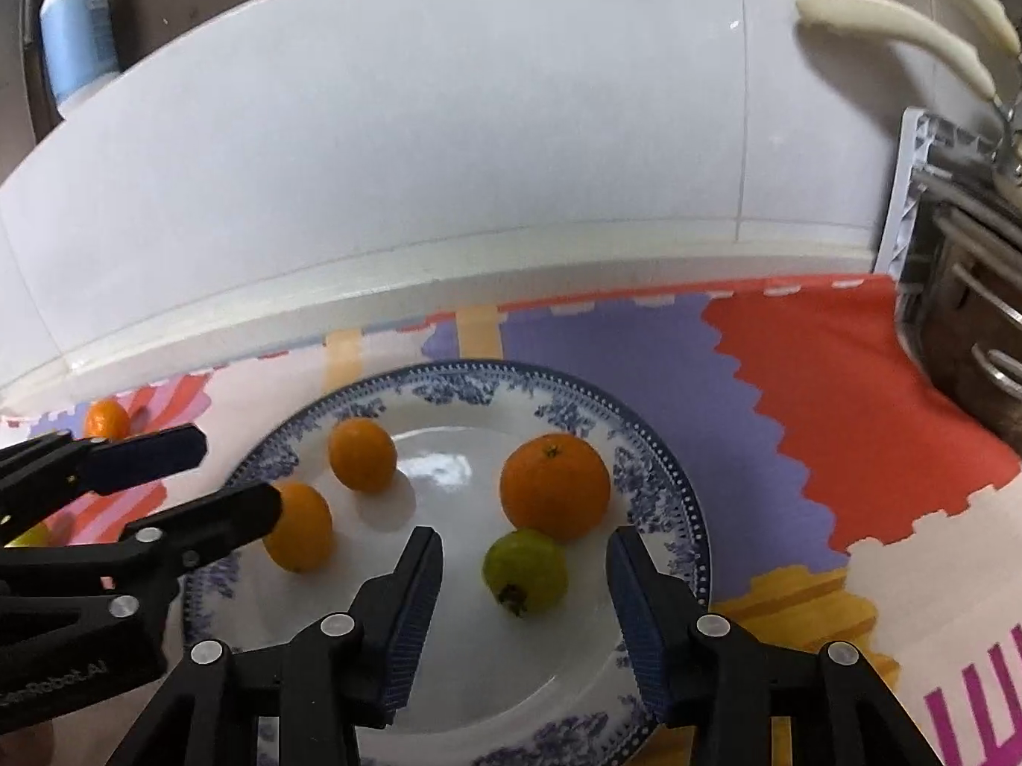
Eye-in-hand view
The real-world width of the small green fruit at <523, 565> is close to 26 mm.
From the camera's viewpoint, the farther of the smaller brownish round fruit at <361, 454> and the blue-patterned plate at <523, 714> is the smaller brownish round fruit.
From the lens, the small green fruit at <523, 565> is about 136 mm away.
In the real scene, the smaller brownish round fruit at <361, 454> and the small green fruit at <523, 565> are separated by 89 mm, point to point.
